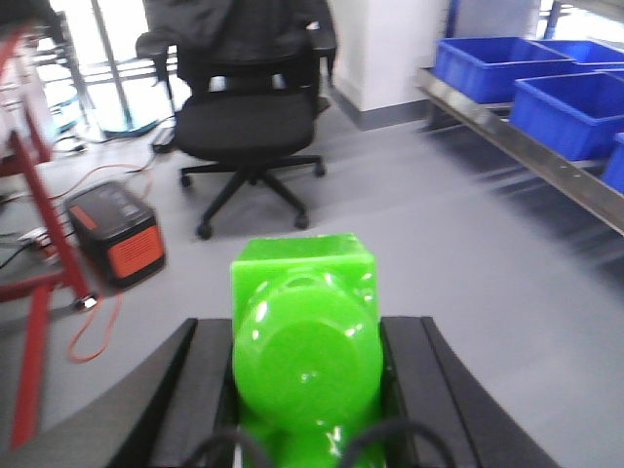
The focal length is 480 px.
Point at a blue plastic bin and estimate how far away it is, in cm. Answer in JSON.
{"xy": [482, 67], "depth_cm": 180.4}
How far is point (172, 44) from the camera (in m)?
1.644
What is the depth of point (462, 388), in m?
0.085
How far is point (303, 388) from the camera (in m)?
0.090
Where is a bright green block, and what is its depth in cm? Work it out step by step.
Location: (308, 358)
Endpoints: (233, 356), (380, 348)
Span in the image = √((380 − 233)² + (356 − 348)²) = 147 px
Physical span ≈ 2.9 cm
Distance from the camera = focal length × physical span ÷ span in the image = 480 × 2.9 ÷ 147 = 9.5 cm
